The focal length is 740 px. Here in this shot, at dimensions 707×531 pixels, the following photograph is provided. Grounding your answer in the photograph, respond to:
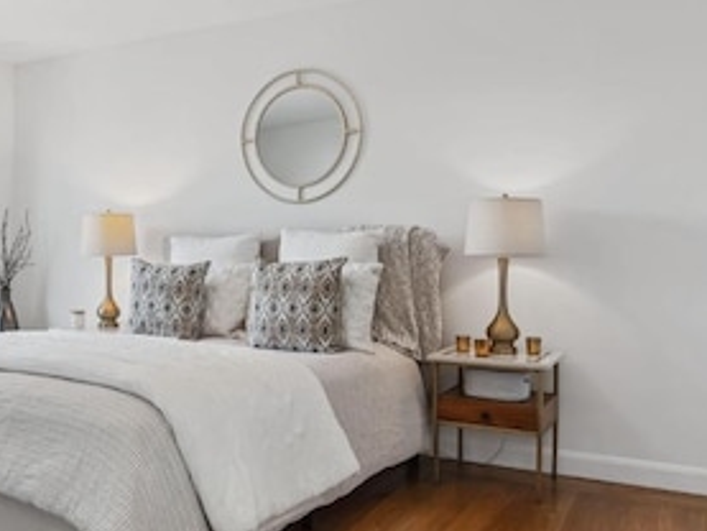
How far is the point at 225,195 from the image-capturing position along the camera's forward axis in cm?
457

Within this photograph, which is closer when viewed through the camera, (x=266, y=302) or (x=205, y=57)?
(x=266, y=302)

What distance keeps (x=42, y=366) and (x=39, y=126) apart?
11.8ft

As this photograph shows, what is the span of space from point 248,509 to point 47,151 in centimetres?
398

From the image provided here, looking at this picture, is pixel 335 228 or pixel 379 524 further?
pixel 335 228

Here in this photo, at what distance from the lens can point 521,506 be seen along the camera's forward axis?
131 inches

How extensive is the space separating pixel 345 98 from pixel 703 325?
209 centimetres

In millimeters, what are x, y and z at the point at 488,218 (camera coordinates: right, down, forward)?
(585, -217, 3521)

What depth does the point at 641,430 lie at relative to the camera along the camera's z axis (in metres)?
3.69

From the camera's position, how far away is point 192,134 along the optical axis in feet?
15.3

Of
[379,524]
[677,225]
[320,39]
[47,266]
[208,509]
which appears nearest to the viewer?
[208,509]

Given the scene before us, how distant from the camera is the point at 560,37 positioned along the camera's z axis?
3813 mm

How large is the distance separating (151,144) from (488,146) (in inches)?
87.2

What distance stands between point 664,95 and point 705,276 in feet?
2.74

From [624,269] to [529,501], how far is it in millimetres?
1164

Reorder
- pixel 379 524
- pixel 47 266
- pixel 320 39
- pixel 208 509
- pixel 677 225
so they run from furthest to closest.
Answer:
pixel 47 266
pixel 320 39
pixel 677 225
pixel 379 524
pixel 208 509

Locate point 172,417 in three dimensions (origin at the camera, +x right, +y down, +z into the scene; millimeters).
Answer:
(-519, 429, 2040)

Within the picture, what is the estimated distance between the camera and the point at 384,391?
328cm

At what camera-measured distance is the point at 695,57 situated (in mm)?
3600

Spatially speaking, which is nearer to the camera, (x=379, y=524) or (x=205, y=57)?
(x=379, y=524)

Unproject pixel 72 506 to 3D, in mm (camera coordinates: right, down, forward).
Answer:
(-735, 629, 1841)

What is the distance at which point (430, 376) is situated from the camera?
12.6ft

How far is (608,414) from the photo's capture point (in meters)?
3.74
